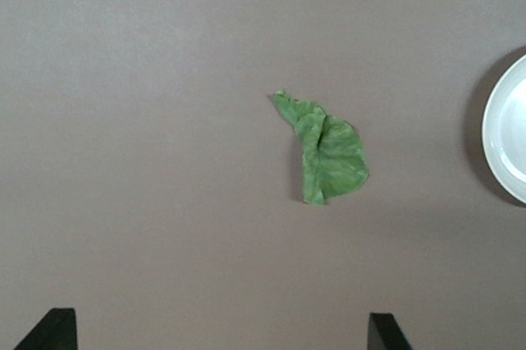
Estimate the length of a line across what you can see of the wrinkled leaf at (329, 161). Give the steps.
Actual size ≈ 11.8 cm
Edges: (310, 101), (340, 195)
Apparent size = √((340 − 310)² + (195 − 101)²) = 99 px
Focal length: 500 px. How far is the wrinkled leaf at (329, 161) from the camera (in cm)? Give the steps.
Depth = focal length × actual size / apparent size = 500 × 11.8 / 99 = 59.6 cm
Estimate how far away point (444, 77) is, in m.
0.58
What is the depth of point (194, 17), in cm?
58.2
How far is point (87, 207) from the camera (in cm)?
61.9
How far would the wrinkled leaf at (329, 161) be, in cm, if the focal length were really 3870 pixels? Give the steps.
Depth = focal length × actual size / apparent size = 3870 × 11.8 / 99 = 461.3 cm
